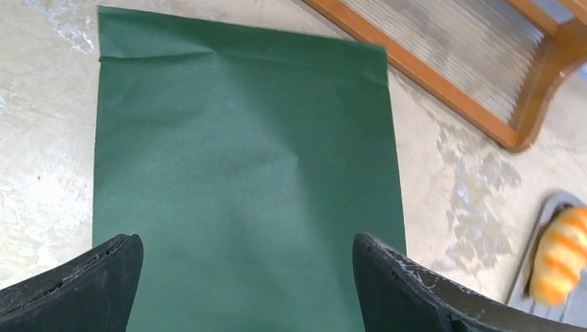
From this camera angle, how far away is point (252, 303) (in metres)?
0.366

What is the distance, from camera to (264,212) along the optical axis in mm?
382

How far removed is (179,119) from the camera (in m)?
0.373

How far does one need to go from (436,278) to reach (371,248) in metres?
0.029

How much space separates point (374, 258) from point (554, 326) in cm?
5.7

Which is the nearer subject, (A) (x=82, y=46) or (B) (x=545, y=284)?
(A) (x=82, y=46)

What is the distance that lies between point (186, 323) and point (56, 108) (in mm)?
220

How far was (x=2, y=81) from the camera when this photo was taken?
33.0cm

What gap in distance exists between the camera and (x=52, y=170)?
334 mm

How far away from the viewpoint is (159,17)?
0.384m

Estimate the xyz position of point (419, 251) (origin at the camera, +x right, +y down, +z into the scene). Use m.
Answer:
(0.135, 0.092, 0.446)

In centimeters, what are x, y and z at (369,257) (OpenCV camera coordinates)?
(2.4, 2.9, 13.0)

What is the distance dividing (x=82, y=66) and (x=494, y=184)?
46.4cm

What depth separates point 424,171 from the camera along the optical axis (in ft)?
1.519

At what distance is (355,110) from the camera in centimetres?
43.8

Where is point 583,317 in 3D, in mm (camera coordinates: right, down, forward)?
(352, 184, 511)

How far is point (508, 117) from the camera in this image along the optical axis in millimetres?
516

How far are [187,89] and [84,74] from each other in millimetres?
92

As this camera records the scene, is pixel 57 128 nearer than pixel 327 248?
Yes

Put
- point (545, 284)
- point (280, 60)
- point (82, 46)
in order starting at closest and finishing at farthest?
point (82, 46), point (280, 60), point (545, 284)

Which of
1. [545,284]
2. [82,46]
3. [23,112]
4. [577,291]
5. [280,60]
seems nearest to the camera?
[23,112]

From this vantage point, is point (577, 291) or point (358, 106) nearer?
point (358, 106)

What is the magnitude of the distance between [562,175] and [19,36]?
62.6 cm
